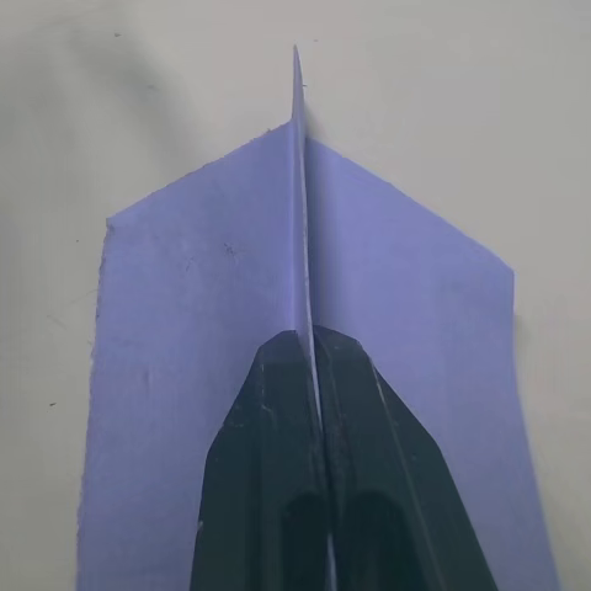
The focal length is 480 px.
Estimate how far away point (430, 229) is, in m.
0.124
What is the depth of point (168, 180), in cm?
13.5
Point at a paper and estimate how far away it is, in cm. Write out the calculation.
Location: (205, 276)
Edge pixels: (97, 323), (511, 323)
Size in the image = 511 - 97 = 414 px
Real size ~ 9.6 cm
Depth = focal length * real size / size in the image = 480 * 9.6 / 414 = 11.1 cm
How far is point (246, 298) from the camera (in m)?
0.110
